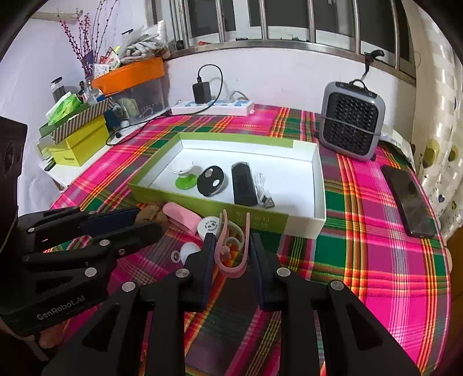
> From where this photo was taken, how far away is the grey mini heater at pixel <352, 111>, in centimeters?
22.0 centimeters.
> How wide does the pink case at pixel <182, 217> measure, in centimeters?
2.2 centimeters.
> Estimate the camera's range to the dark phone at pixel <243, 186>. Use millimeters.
211 millimeters.
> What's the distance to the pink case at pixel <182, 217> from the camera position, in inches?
7.2 inches.
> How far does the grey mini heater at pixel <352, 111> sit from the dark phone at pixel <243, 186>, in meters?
0.227 meters.
